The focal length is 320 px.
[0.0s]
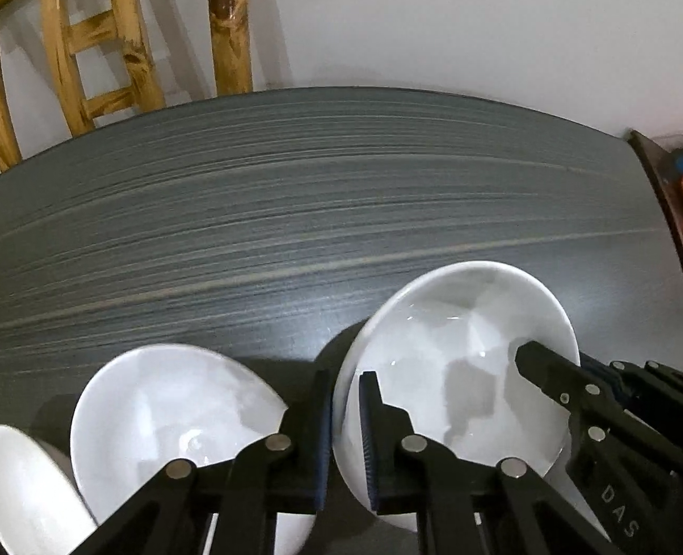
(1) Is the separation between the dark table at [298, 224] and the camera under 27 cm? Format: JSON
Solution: {"answer": true}
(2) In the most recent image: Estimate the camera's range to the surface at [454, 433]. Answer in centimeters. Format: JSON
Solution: {"answer_cm": 14.6}
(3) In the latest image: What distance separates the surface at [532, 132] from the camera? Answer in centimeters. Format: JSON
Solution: {"answer_cm": 26.6}
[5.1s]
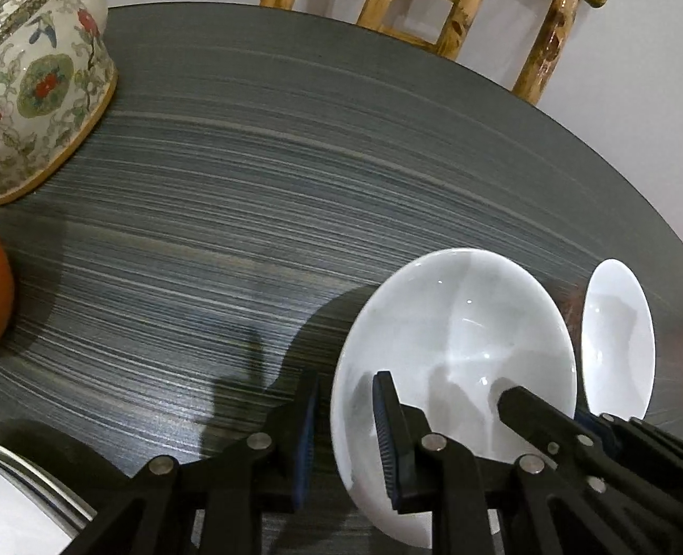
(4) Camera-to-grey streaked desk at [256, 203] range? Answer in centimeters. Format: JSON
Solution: {"answer_cm": 15.4}
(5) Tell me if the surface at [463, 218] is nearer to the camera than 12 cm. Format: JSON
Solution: {"answer": false}
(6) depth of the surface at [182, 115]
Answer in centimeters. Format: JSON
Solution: {"answer_cm": 15.7}
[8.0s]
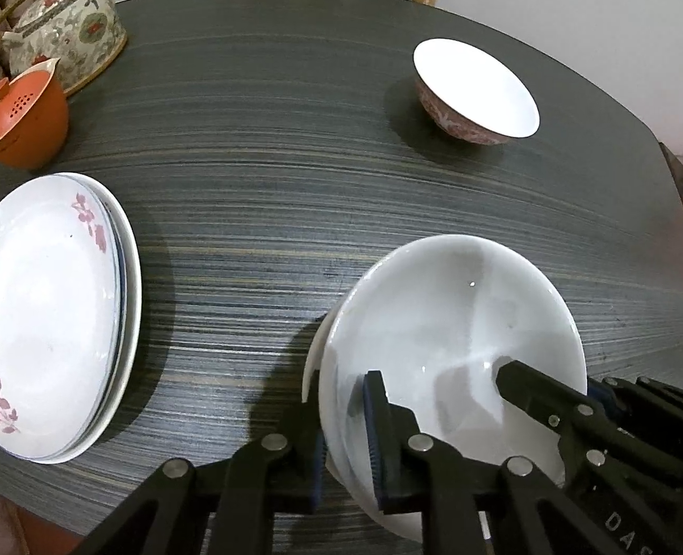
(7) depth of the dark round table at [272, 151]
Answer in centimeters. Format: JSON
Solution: {"answer_cm": 21.0}
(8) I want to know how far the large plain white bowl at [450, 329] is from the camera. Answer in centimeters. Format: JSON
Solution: {"answer_cm": 13.5}
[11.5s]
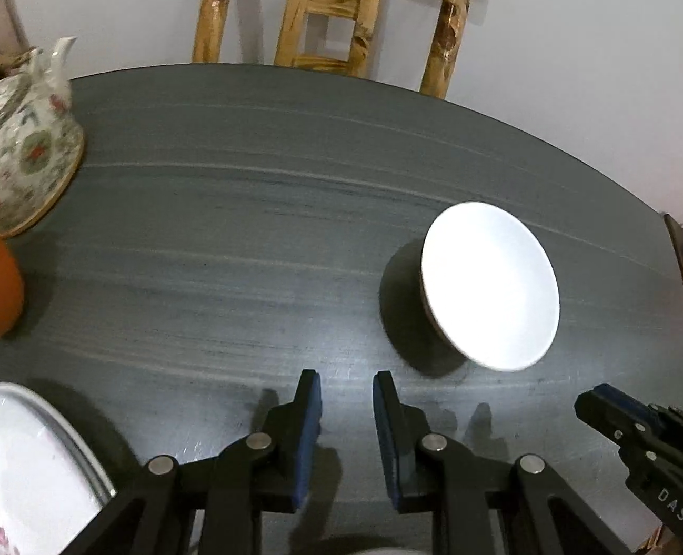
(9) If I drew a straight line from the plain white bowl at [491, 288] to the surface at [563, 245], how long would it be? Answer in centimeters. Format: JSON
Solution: {"answer_cm": 14.9}
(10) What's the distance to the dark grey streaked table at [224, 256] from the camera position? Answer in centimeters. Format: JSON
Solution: {"answer_cm": 20.8}
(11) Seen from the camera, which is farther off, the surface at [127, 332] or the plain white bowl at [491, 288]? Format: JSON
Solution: {"answer": "plain white bowl at [491, 288]"}
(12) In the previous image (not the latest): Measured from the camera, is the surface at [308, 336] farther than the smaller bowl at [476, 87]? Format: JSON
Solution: {"answer": false}
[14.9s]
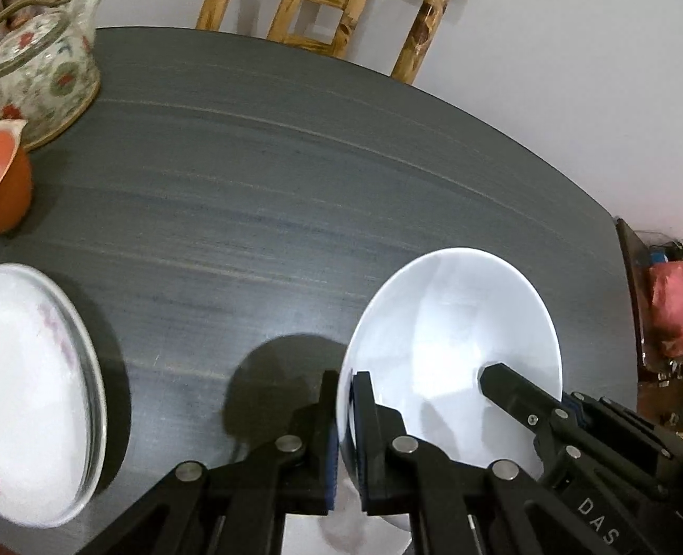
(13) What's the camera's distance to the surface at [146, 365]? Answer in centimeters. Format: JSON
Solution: {"answer_cm": 18.7}
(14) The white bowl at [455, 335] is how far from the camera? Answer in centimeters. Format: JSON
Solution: {"answer_cm": 15.0}
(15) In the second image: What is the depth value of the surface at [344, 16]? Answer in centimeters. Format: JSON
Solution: {"answer_cm": 37.8}
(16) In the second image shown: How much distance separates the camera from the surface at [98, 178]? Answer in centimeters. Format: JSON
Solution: {"answer_cm": 13.5}
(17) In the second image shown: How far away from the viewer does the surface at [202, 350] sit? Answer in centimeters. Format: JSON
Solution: {"answer_cm": 13.0}
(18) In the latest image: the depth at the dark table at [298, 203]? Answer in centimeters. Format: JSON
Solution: {"answer_cm": 26.5}
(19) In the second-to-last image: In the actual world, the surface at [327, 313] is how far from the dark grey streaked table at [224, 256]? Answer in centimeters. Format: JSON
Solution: {"answer_cm": 7.9}
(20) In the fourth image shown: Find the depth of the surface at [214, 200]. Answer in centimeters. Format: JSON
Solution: {"answer_cm": 22.1}
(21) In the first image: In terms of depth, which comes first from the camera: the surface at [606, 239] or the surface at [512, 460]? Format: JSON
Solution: {"answer": "surface at [512, 460]"}
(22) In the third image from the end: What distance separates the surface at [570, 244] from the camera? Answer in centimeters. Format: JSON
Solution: {"answer_cm": 24.1}
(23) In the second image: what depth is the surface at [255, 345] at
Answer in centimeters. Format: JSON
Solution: {"answer_cm": 13.6}
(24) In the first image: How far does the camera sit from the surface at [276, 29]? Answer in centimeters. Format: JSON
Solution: {"answer_cm": 32.2}
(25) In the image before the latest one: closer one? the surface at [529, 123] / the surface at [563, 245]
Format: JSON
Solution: {"answer": "surface at [563, 245]"}
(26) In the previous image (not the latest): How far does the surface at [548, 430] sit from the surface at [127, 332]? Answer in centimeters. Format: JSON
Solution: {"answer_cm": 33.2}
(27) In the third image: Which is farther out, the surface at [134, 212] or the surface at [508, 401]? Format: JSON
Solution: {"answer": "surface at [134, 212]"}
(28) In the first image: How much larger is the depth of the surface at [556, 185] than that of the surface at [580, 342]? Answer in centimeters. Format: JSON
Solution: {"answer_cm": 4.4}
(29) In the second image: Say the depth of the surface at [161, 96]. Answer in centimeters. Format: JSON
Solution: {"answer_cm": 15.7}
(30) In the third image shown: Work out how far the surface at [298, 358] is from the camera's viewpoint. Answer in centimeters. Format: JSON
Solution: {"answer_cm": 17.8}
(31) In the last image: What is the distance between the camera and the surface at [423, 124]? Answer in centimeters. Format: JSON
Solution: {"answer_cm": 36.1}
